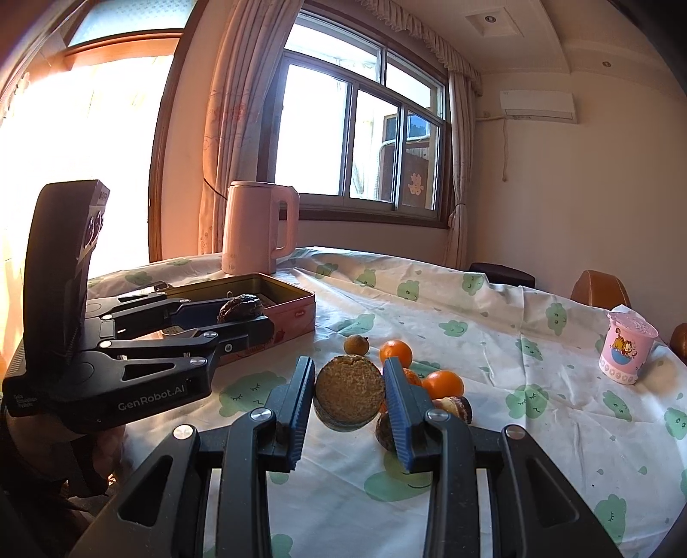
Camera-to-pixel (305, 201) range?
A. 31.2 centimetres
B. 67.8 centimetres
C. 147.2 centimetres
C. 147.2 centimetres
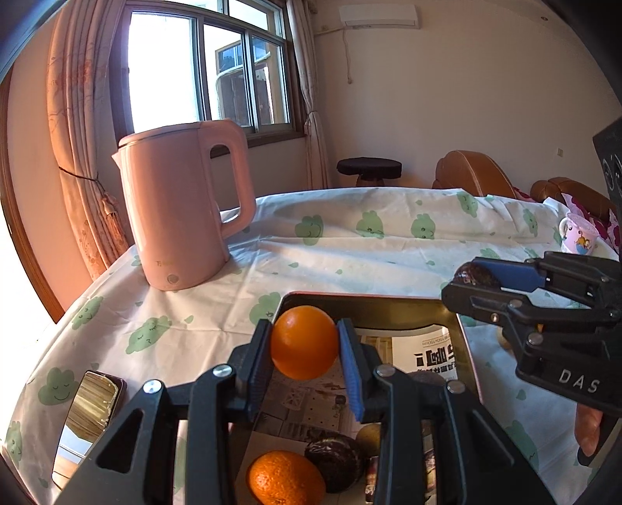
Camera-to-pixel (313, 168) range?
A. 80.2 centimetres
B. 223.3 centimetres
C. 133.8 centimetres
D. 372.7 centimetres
B. 223.3 centimetres
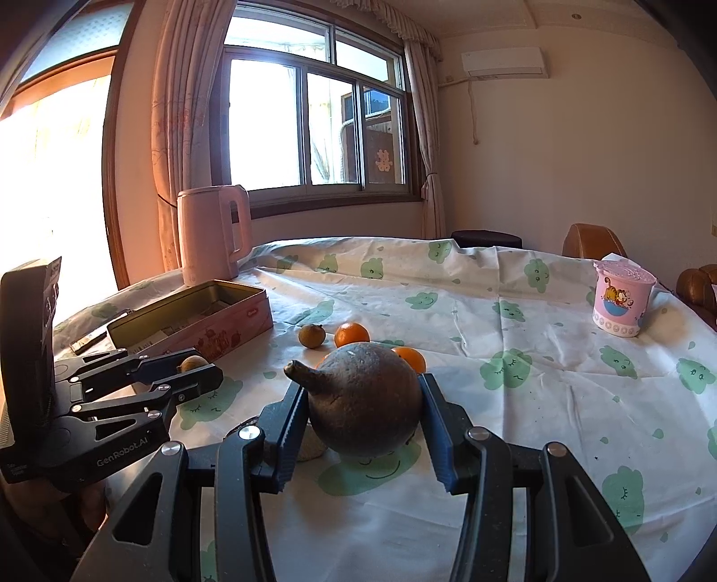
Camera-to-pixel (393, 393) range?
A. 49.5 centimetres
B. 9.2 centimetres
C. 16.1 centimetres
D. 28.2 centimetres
B. 9.2 centimetres
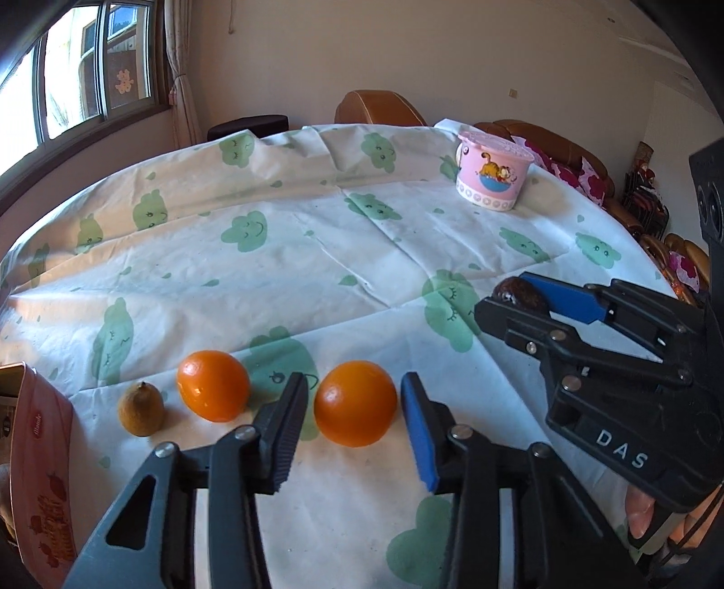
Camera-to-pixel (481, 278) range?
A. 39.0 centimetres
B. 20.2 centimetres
B. 20.2 centimetres
